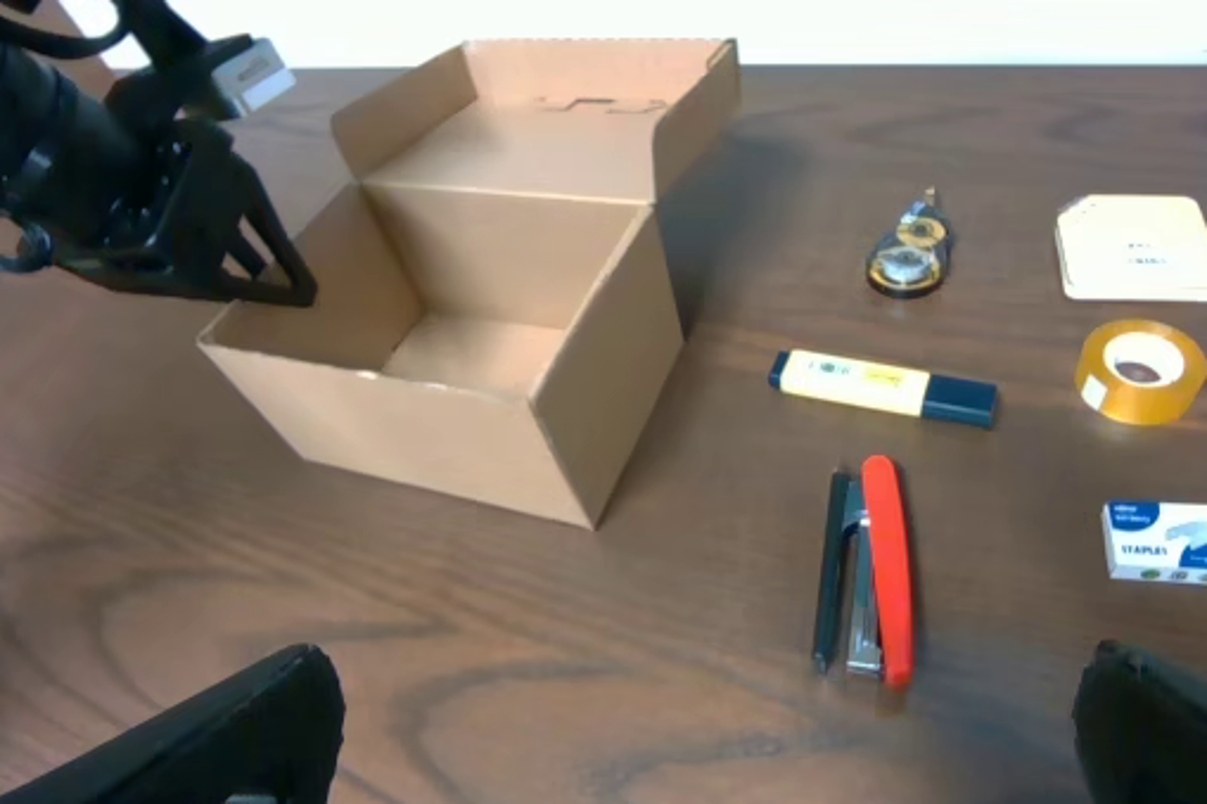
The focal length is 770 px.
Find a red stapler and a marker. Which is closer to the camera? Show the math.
Red stapler: pixel (864, 511), depth ≈ 34.7 cm
Marker: pixel (911, 392), depth ≈ 38.9 cm
Depths: 34.7 < 38.9
Closer to the camera: red stapler
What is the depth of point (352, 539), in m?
0.406
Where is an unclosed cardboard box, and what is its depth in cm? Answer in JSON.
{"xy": [544, 169], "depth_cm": 42.9}
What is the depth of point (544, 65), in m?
0.499
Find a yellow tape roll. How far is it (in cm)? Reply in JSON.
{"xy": [1144, 368], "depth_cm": 37.4}
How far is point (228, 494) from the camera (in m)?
0.441
